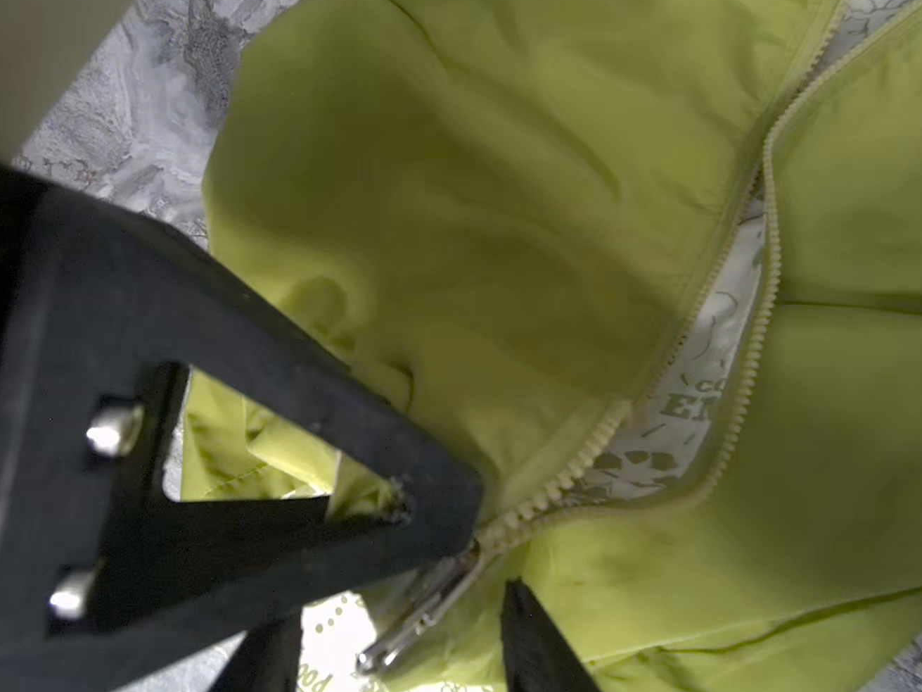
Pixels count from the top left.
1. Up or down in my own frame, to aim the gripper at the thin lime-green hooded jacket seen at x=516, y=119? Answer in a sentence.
It's up in the gripper's frame.
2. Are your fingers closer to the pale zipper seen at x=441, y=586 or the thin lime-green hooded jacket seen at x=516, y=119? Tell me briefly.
Should be the pale zipper.
